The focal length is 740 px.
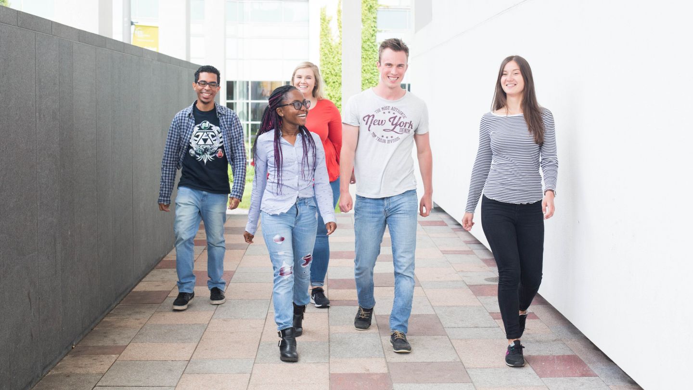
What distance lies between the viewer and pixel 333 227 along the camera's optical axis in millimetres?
4445

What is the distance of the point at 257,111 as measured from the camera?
28.8 metres

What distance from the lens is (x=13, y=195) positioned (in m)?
3.59

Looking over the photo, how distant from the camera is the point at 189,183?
552cm

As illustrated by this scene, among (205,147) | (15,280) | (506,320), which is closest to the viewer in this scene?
(15,280)

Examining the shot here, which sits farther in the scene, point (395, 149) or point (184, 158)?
point (184, 158)

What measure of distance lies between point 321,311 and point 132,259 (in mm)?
1710

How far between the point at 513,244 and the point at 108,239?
2899mm

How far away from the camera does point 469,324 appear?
5234mm

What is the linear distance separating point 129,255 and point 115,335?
1189 mm

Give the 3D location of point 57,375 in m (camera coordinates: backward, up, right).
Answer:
(-4.12, -1.01, -1.61)

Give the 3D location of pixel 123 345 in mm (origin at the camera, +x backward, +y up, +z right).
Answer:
(-4688, -956, -1413)

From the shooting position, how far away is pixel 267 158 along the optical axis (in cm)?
453

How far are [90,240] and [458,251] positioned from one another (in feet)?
13.9

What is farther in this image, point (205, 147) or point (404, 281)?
point (205, 147)

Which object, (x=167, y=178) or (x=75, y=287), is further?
(x=167, y=178)

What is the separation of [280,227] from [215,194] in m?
1.26

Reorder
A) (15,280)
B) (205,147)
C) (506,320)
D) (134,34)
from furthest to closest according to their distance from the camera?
1. (134,34)
2. (205,147)
3. (506,320)
4. (15,280)

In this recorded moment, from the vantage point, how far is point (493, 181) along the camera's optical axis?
448 centimetres

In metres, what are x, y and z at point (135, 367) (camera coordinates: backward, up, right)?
(-4.29, -1.00, -1.22)

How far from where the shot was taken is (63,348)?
443cm

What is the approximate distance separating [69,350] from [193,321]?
0.96 m

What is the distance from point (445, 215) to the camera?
10.7m
